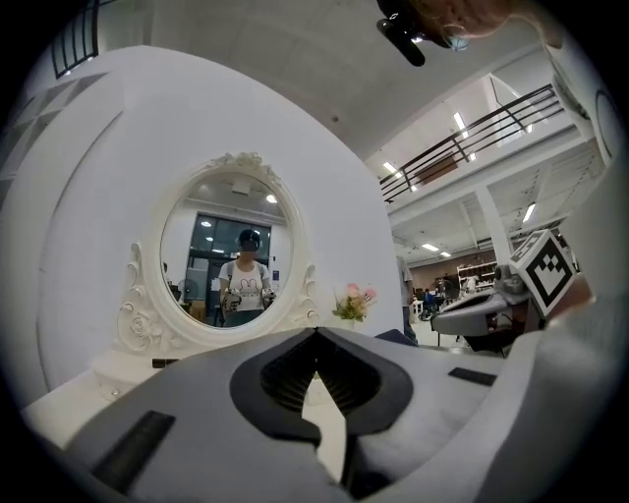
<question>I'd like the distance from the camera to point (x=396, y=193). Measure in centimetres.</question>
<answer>Approximately 337 cm.</answer>
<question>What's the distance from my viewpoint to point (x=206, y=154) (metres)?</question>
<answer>Approximately 0.45 m.</answer>
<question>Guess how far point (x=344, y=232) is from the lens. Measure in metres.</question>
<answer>Approximately 0.76 m.</answer>
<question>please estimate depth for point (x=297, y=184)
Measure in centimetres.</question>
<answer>Approximately 67 cm.</answer>
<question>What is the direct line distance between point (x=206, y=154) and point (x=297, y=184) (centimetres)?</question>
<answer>Approximately 41 cm.</answer>
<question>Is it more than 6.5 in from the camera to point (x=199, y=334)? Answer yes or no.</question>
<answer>Yes.</answer>
